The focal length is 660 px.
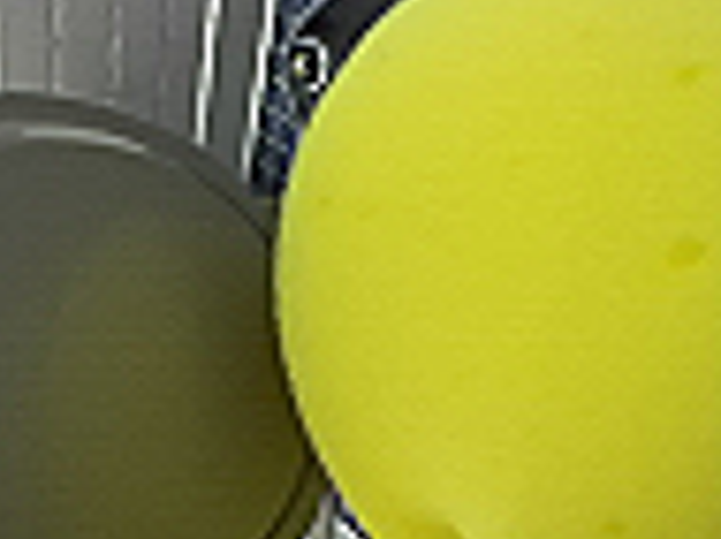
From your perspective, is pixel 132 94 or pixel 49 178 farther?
pixel 132 94

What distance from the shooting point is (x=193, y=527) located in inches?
5.77

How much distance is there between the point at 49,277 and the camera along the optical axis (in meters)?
0.14

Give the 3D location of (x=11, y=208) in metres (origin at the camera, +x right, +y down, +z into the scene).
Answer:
(-0.067, -0.012, 0.141)

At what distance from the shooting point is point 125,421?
142mm

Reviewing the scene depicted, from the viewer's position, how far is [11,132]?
0.480 feet

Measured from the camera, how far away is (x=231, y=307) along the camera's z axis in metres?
0.16

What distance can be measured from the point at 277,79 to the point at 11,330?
104.8 centimetres

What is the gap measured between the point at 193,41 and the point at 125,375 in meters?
0.98

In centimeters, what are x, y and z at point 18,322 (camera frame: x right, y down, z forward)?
(-6.4, 1.1, 13.6)

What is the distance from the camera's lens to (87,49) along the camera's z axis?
954 millimetres

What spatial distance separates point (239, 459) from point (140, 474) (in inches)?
0.83

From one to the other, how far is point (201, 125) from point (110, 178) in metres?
1.01

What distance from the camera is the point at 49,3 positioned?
899 mm

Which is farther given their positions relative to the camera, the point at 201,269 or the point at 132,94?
the point at 132,94

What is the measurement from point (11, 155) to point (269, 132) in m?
1.04

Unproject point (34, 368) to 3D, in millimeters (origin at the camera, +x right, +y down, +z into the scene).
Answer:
(-62, 19, 136)

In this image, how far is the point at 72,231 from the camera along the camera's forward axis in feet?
0.47

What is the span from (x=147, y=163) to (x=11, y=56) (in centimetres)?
87.5

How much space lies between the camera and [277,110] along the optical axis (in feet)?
3.72
